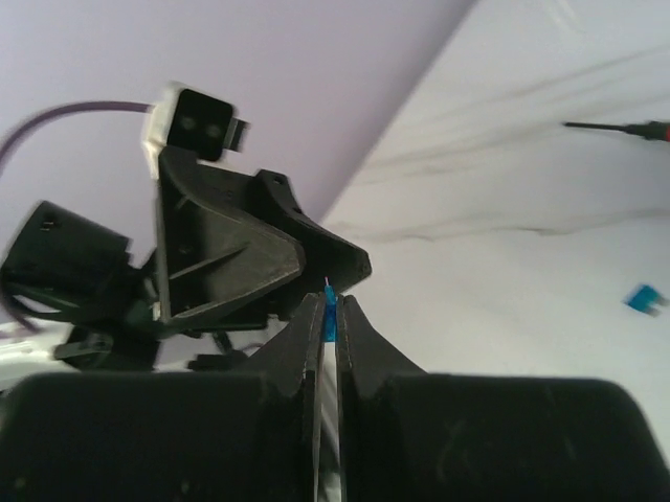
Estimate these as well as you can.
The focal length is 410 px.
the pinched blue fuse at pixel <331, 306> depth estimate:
12.9 centimeters
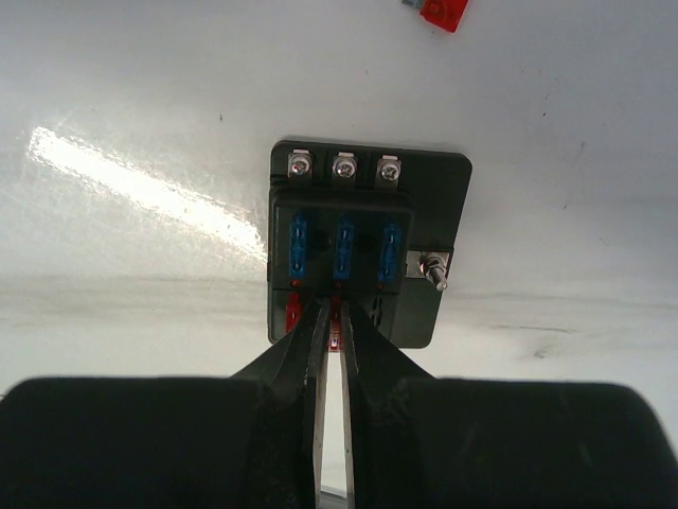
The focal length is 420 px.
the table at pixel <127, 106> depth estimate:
13.2 centimeters
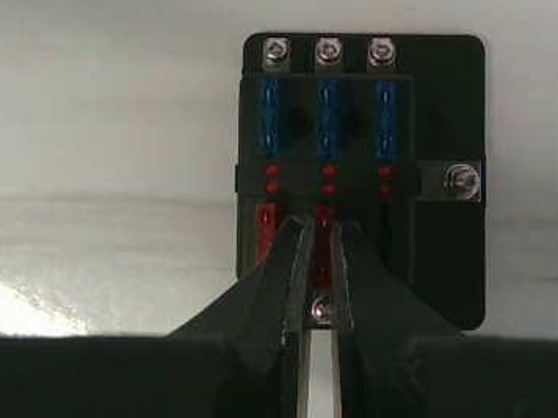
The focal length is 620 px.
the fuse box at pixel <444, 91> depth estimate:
17.2 centimeters
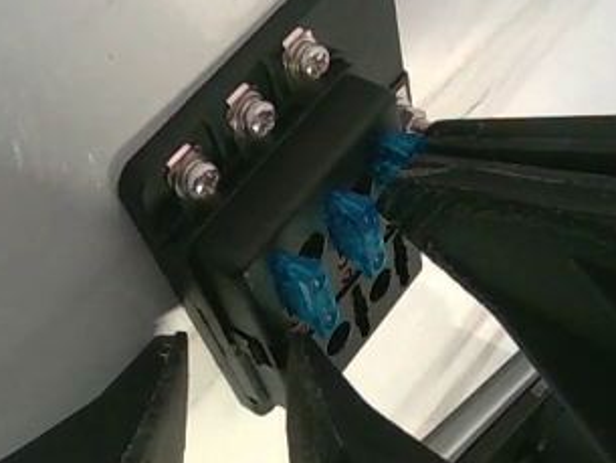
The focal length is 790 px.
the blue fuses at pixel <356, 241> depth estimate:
13.9 centimeters
